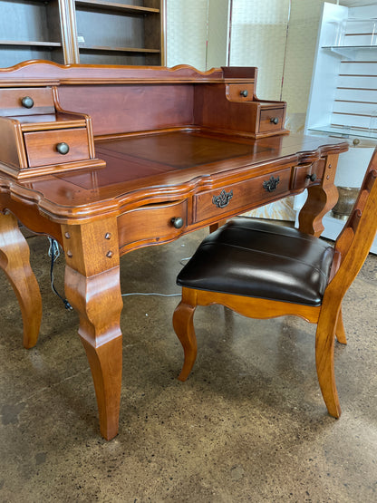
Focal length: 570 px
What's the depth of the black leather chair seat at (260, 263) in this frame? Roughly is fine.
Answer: 185 cm
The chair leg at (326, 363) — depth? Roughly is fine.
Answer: 186 cm
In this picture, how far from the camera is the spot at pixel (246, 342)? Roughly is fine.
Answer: 232 cm
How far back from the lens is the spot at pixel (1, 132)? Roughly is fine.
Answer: 167 cm
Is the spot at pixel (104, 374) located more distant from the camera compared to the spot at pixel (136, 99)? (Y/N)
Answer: N
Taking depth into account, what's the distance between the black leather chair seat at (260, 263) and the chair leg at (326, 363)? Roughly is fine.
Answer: 39 cm
